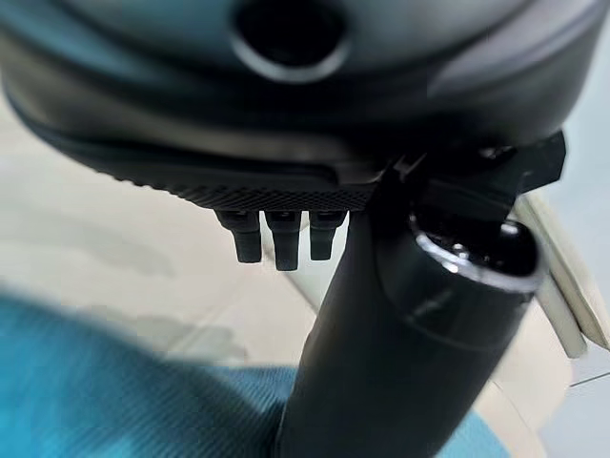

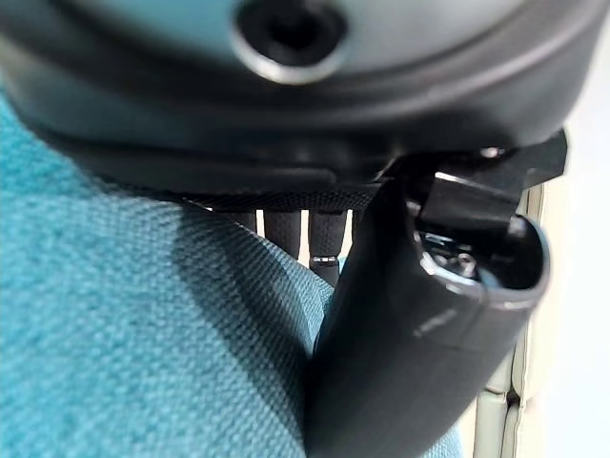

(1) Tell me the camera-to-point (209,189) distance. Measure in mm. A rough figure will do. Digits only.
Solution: 73
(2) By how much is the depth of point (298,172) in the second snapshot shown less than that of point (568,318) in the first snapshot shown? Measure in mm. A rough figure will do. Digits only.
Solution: 474
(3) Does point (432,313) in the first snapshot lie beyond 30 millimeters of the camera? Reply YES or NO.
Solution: YES
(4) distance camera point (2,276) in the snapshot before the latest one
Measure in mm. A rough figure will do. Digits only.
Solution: 150
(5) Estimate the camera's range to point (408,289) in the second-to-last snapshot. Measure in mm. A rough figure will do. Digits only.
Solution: 65
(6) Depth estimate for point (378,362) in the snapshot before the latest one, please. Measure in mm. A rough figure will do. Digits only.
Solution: 74
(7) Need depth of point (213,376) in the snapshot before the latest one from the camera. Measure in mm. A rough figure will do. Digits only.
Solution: 101
